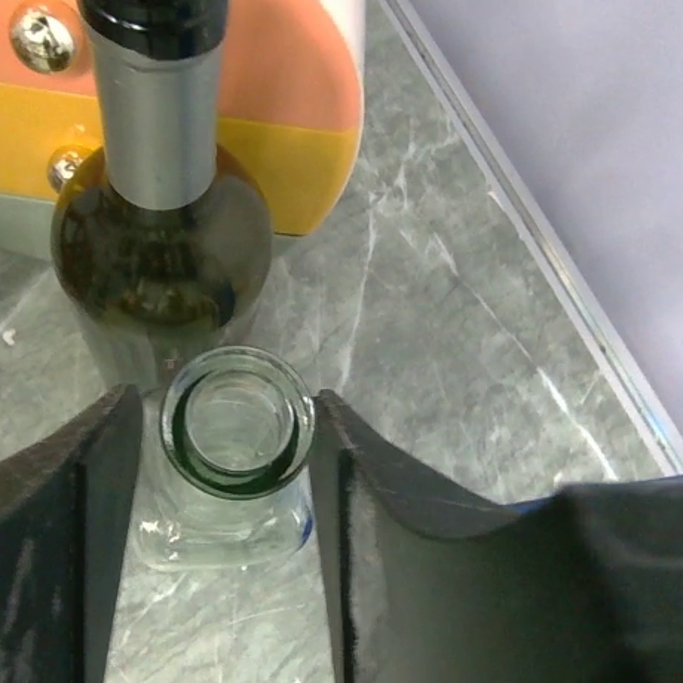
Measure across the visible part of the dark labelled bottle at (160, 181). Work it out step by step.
Physical span ≈ 5.7 cm
Opposite edges: (69, 181), (253, 181)
Span in the image = 253 − 69 = 184 px
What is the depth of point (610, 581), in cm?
3.3
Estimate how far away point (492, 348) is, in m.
0.41
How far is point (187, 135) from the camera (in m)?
0.15
